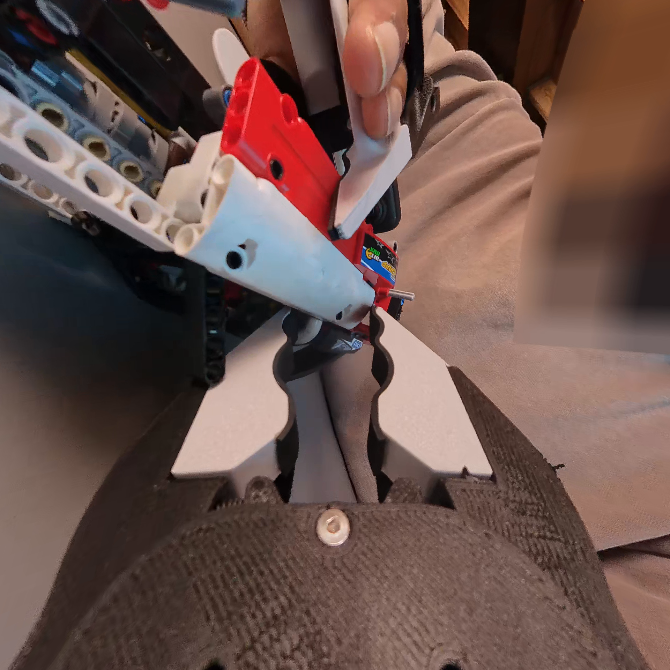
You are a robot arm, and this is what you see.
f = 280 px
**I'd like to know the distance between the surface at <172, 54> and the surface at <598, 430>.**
34.7cm

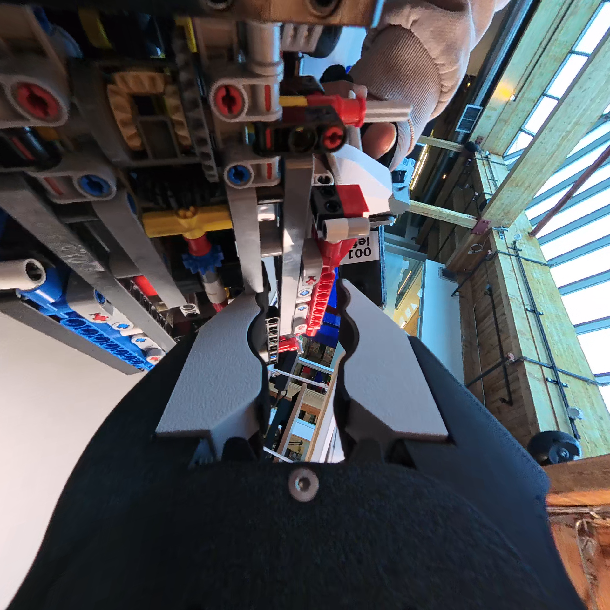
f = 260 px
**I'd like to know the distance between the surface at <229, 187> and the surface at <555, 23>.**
848.2cm

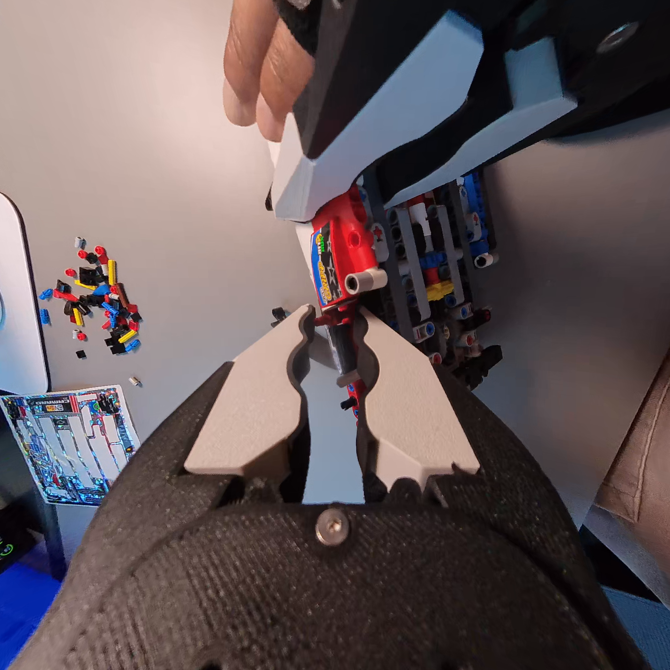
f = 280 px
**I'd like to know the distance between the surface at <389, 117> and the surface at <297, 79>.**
2.9cm

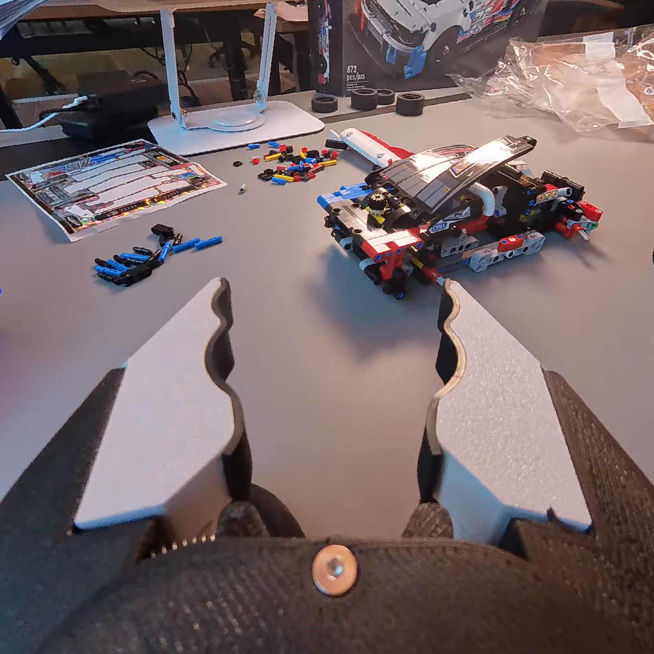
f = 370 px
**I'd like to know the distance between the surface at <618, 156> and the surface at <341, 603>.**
59.7cm

